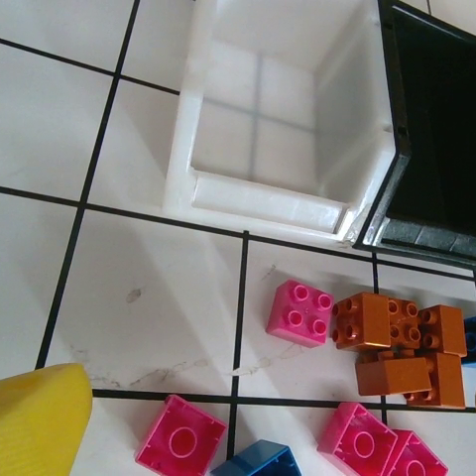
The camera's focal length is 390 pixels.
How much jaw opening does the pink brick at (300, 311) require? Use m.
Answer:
0.036
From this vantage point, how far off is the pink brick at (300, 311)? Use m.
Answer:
0.232
